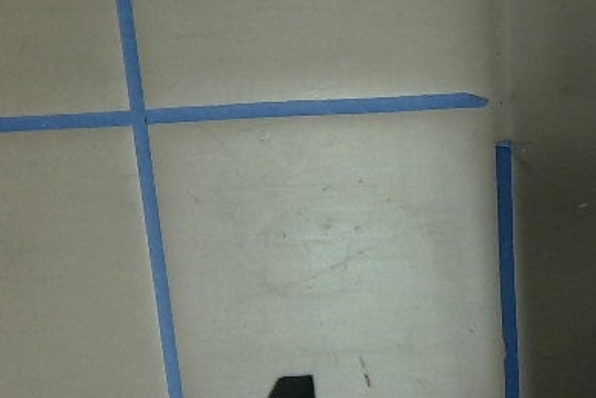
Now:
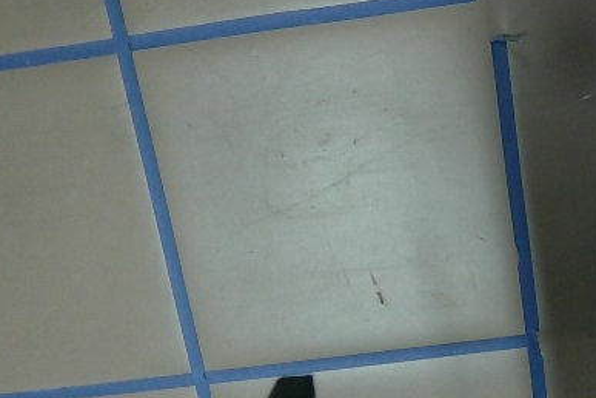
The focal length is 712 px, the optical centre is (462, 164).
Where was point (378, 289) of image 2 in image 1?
[365, 371]
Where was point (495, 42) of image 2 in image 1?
[500, 147]
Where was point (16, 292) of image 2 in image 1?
[8, 345]
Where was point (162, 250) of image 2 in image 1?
[157, 317]
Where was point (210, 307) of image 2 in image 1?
[199, 376]
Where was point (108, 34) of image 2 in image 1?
[126, 106]
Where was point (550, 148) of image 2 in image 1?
[545, 252]
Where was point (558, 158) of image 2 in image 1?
[551, 261]
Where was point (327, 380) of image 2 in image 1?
out of view
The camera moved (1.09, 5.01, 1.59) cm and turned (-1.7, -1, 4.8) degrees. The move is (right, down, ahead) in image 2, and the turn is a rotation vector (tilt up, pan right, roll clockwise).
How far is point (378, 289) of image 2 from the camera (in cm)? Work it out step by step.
Same point in image 1: (365, 371)
Lens distortion: small
With the camera's turn undone = (365, 371) rotated by (1.7, 1, -4.8) degrees = (395, 355)
Shift in y = 355 − 289 = 66 px
Pixels from centre = 355 − 164 = 191 px
Depth = (focal length × move down − pixels from centre × move ahead) ÷ shift = (712 × 5.01 − 191 × 1.59) ÷ 66 = (3567.12 − 303.69) ÷ 66 = 3263.43 ÷ 66 = 49.4 cm
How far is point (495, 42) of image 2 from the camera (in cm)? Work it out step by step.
Same point in image 1: (500, 147)
Lens distortion: small
With the camera's turn undone = (500, 147) rotated by (1.7, 1, -4.8) degrees = (510, 122)
Shift in y = 122 − 42 = 80 px
Pixels from centre = 122 − 164 = -42 px
Depth = (focal length × move down − pixels from centre × move ahead) ÷ shift = (712 × 5.01 − (-42) × 1.59) ÷ 80 = (3567.12 − (-66.78)) ÷ 80 = 3633.9 ÷ 80 = 45.4 cm
